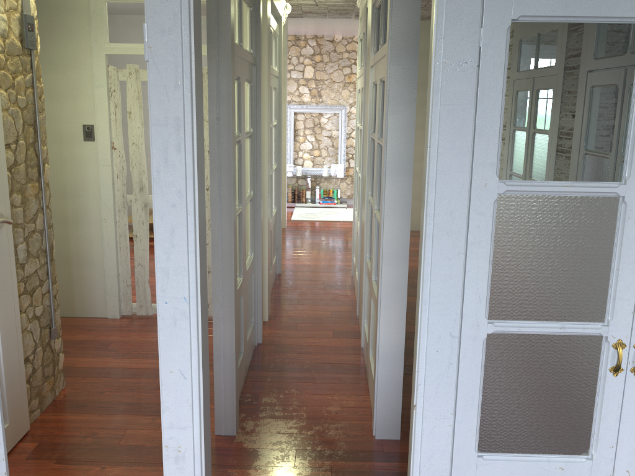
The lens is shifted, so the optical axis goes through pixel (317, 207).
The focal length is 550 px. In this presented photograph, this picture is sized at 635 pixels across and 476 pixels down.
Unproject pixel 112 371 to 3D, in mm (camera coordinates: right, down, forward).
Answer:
(-1405, 1126, 3763)

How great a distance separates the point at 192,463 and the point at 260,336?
2.48 metres

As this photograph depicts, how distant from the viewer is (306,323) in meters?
4.65

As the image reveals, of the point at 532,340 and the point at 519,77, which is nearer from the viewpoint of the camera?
the point at 519,77

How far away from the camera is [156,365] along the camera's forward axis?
3.85m

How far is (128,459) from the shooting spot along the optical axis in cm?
284

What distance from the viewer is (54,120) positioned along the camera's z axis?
14.4 feet

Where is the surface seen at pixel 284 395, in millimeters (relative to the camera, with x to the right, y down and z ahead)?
(-207, 1198, 3489)

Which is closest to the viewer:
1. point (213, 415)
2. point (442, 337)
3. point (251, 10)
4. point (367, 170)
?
point (442, 337)

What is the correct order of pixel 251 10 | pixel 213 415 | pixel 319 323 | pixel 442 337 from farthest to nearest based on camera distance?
pixel 319 323 → pixel 251 10 → pixel 213 415 → pixel 442 337

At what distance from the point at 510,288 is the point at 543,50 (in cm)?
69

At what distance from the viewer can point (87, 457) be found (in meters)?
2.85

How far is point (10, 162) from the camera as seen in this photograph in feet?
9.49

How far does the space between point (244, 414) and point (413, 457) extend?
5.73 ft

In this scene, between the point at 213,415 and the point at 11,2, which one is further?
the point at 213,415

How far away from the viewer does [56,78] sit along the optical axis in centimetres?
433

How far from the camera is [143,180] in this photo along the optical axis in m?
4.50

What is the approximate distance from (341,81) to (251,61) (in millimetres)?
6349

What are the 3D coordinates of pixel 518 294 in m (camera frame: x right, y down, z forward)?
(0.61, 0.26, 1.66)

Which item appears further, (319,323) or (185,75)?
(319,323)

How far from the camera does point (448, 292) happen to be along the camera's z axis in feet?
5.36

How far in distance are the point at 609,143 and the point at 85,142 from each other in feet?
12.9

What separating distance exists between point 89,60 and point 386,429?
11.3 ft
